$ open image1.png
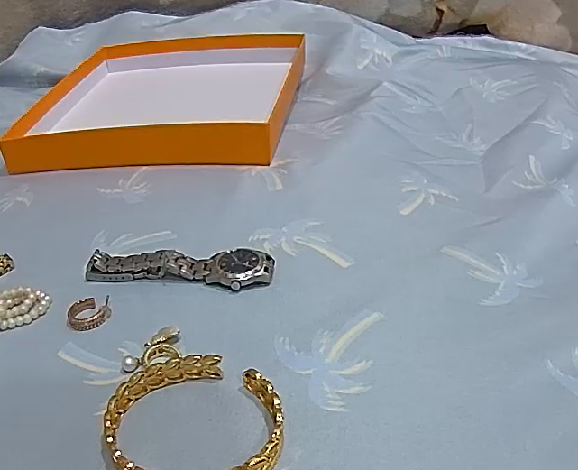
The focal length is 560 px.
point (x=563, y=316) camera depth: 8.9 inches.
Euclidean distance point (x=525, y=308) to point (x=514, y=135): 8.5 inches.
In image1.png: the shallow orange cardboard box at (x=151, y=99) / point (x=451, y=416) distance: 15.8 inches.
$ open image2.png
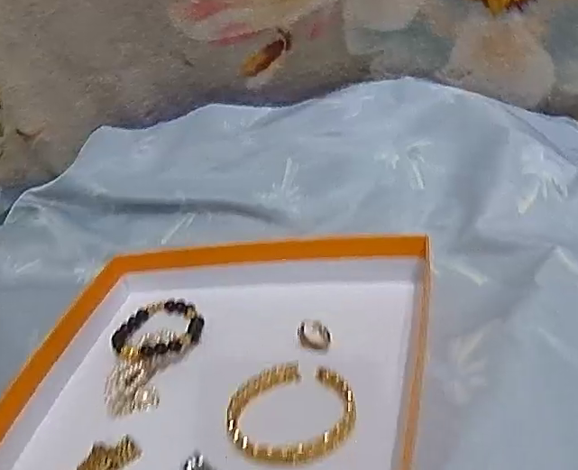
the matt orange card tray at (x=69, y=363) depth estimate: 12.1 inches.
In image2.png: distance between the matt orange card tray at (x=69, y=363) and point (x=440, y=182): 10.3 inches.
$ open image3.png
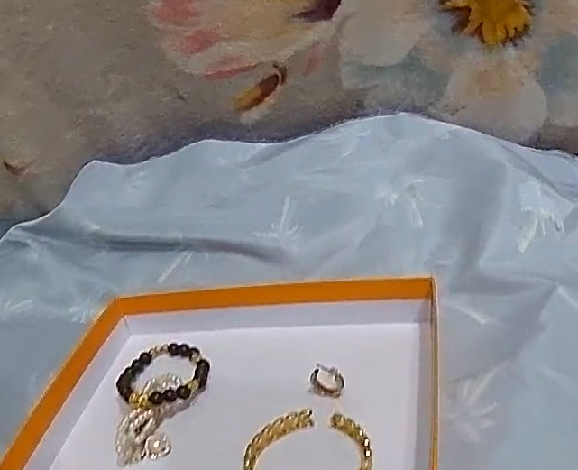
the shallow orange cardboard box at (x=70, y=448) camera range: 10.9 inches.
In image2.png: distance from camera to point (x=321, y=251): 12.8 inches.
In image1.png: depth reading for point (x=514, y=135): 15.8 inches.
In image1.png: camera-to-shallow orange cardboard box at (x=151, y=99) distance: 19.0 inches.
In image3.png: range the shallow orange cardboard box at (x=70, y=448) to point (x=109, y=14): 13.4 inches.
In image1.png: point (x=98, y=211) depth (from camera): 12.5 inches.
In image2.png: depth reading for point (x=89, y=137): 20.0 inches.
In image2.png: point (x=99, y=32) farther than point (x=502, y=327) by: 7.9 inches.
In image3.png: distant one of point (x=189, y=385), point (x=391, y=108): Point (x=391, y=108).
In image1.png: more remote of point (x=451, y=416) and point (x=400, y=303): Point (x=400, y=303).
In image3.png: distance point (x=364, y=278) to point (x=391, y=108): 7.7 inches.
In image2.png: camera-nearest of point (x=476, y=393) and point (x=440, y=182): Point (x=476, y=393).
